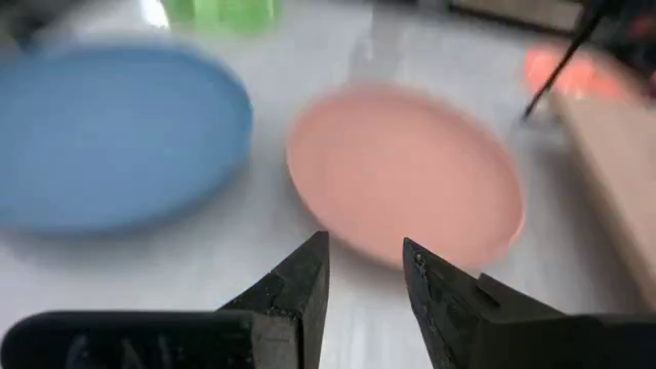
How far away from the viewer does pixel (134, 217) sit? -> The camera is 7.8 inches from pixel (134, 217).
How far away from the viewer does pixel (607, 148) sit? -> The camera is 10.8 inches from pixel (607, 148).
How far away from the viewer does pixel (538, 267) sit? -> The camera is 9.8 inches from pixel (538, 267).
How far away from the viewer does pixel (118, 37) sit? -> The camera is 13.2 inches from pixel (118, 37).
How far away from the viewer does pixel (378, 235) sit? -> The camera is 9.3 inches from pixel (378, 235).
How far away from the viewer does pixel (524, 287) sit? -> The camera is 9.2 inches from pixel (524, 287).
